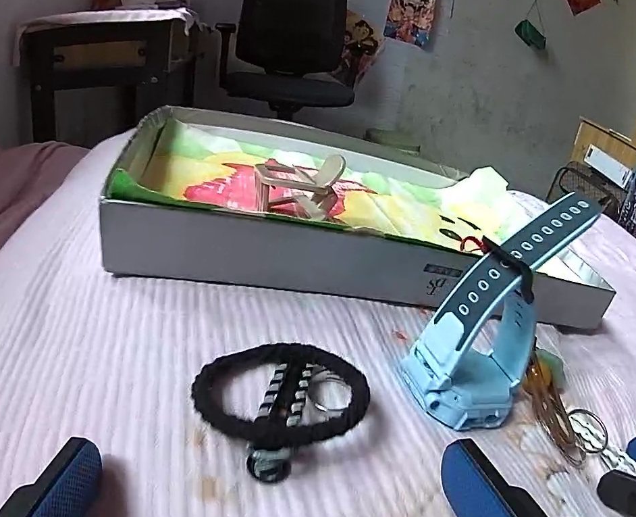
Q: quick q: point column 493, row 160 under 4 feet from the cam?
A: No
Q: Need depth of point column 269, row 40 from the camera. In feet, please. No need to be exact. Don't use digits.
A: Five feet
Q: Guess how far point column 223, row 63 is from the lens. In feet, please. No need to be exact. Don't use digits.
A: Five feet
Q: Of point column 549, row 247 and point column 364, row 62, which has the smaller depth?
A: Point column 549, row 247
Q: Relative to the camera, is point column 366, row 157 farther off than point column 88, row 322?
A: Yes
Q: How far does point column 493, row 160 sit from point column 366, row 157? In feet, please. No need to be exact. Don't use digits.
A: Eight feet
Q: Now find how far point column 549, row 247 is from point column 364, row 62. In feet, please. No need to be exact. Don't use digits.
A: Seven feet
